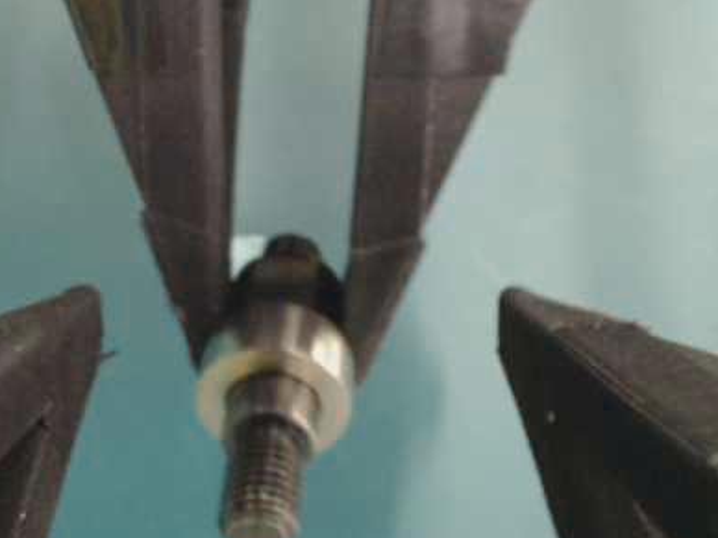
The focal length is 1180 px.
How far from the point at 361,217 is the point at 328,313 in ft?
0.057

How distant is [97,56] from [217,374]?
0.044 metres

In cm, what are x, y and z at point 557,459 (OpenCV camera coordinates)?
(2.4, 2.3, 14.1)

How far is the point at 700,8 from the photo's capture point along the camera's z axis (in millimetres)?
299

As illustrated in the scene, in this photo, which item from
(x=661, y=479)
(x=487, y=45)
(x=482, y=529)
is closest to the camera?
(x=661, y=479)

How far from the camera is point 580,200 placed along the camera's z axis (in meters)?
0.268

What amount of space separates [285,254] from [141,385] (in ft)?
0.249

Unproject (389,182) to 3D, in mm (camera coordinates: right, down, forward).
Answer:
(4, -11, 153)

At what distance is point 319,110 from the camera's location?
0.276 metres

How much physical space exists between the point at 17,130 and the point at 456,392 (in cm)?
11.2

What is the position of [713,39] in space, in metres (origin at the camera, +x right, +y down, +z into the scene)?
(0.089, -0.057, 0.295)

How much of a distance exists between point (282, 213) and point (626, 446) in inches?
6.49

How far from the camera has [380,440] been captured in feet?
0.776

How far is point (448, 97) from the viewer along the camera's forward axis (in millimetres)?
148

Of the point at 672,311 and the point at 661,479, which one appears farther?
the point at 672,311

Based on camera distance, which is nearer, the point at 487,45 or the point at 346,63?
the point at 487,45

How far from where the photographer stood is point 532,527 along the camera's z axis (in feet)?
0.764

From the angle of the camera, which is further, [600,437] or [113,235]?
[113,235]

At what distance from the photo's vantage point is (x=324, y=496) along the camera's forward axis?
23.0 cm

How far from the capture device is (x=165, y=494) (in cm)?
22.7

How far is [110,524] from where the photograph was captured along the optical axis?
223 mm

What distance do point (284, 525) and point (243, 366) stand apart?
2.3 cm

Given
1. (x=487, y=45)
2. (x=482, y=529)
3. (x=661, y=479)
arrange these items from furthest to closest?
(x=482, y=529), (x=487, y=45), (x=661, y=479)
